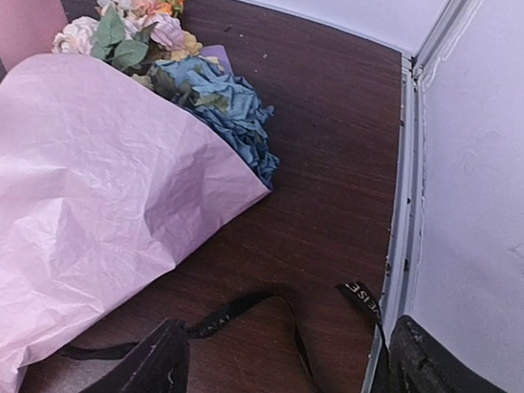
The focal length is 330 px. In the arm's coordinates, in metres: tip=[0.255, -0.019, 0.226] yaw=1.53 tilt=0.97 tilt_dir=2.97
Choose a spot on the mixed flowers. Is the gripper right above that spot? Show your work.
Mixed flowers: pixel (145, 27)
Where the gripper would land: (244, 339)
Offset right in the picture ≈ -0.136 m
Offset up in the picture ≈ 0.301 m
Picture right, in the arm's axes = (cos(yaw), sin(yaw)) = (cos(1.53), sin(1.53)) = (0.041, 0.999)
Picture up, in the arm's axes = (-sin(yaw), cos(yaw)) = (-0.999, 0.041)
Move = offset right × picture right + offset up × picture up = -0.136 × (0.041, 0.999) + 0.301 × (-0.999, 0.041) = (-0.306, -0.124) m
Goal = tip + move = (0.255, -0.019) + (-0.306, -0.124) = (-0.051, -0.143) m
Length of the move = √((-0.306)² + (-0.124)²) = 0.330 m
Lined up (within 0.02 m)? 0.330 ≥ 0.02, so no
